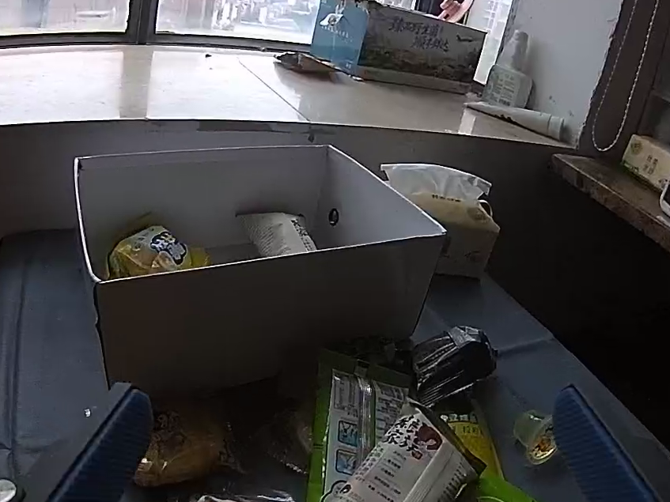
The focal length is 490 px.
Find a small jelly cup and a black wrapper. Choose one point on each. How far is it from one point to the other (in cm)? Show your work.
Small jelly cup: pixel (538, 434), depth: about 35.0 cm
Black wrapper: pixel (453, 355), depth: about 37.6 cm
Difference across the image: about 9.3 cm
Depth difference = 37.6 - 35.0 = 2.6 cm
Total distance = sqrt(difference across the image^2 + depth difference^2) = sqrt(9.3^2 + 2.6^2) = 9.7 cm
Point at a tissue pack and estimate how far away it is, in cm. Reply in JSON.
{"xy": [453, 213], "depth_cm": 56.8}
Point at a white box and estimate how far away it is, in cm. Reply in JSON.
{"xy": [271, 307], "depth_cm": 34.9}
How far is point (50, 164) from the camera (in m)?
0.460
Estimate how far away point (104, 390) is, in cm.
33.0
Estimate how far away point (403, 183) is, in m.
0.577
